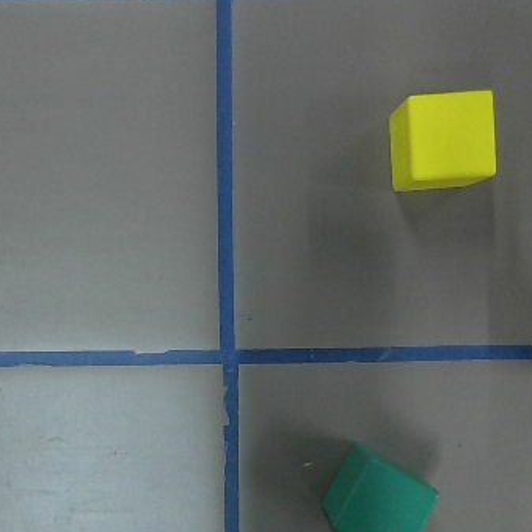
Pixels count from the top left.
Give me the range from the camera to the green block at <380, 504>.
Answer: The green block at <380, 504> sits about 43.6 centimetres away.
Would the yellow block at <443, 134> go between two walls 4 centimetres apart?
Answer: No.
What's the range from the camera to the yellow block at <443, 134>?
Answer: Close to 42.0 centimetres.
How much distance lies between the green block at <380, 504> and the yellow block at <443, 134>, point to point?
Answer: Somewhere around 22.0 centimetres.
